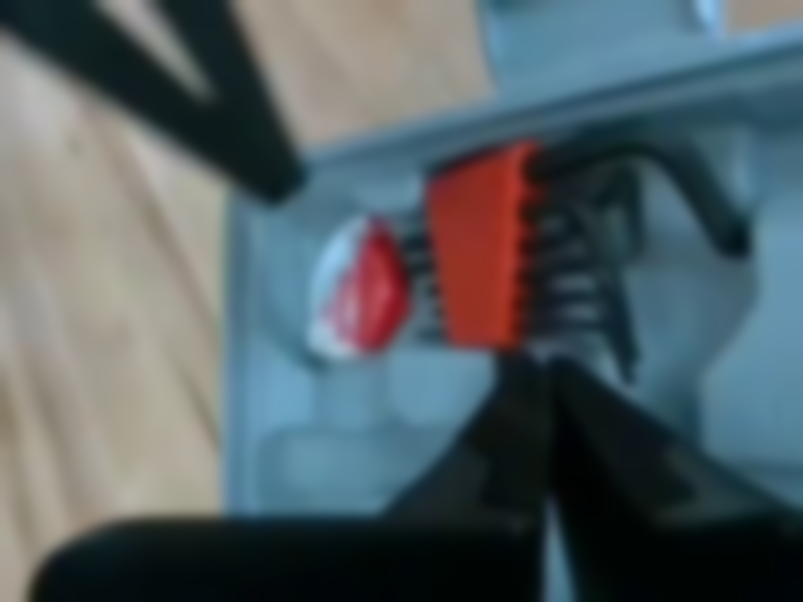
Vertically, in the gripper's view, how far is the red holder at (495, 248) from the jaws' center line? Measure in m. up: 0.021
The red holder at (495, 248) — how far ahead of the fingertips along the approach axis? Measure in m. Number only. 0.011
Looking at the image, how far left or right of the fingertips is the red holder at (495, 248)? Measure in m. left: 0.010
